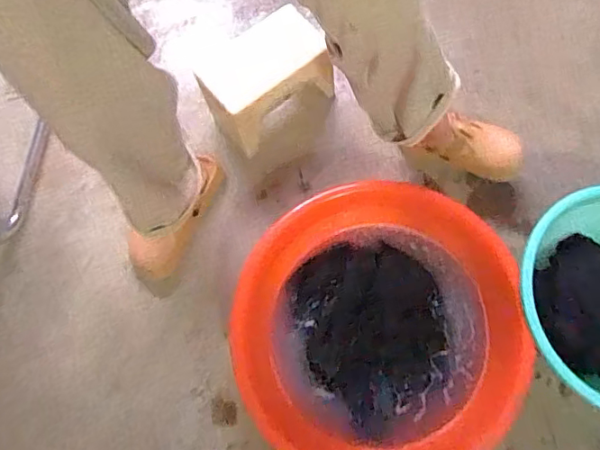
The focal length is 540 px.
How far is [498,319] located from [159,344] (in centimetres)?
59.6

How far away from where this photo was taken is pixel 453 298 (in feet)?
3.110

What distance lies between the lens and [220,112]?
1.093 m

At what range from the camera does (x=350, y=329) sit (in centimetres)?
95.0

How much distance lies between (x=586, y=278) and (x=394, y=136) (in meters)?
0.436

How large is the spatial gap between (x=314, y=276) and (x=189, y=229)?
0.264 meters

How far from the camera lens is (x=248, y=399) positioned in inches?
33.16

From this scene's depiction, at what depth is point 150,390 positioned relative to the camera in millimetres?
1000

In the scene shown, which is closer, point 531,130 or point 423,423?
point 423,423

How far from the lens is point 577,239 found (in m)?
0.945

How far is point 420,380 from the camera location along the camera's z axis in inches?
35.55

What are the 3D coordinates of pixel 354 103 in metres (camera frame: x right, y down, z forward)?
(0.117, -0.260, 1.136)

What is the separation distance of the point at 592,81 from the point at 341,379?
0.831 m

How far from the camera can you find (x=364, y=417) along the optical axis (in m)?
0.885

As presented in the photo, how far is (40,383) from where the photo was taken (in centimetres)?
102.5

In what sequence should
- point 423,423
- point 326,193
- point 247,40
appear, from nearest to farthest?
point 423,423 < point 326,193 < point 247,40

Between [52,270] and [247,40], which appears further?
[247,40]

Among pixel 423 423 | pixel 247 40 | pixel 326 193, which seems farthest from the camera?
pixel 247 40

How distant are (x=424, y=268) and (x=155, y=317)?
500 millimetres

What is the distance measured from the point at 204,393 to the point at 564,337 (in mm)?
633

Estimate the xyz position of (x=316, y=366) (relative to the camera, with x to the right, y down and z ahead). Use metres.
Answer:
(0.030, 0.234, 0.917)

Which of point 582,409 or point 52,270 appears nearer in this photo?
point 582,409

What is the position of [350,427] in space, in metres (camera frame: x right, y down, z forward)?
(0.081, 0.318, 0.876)
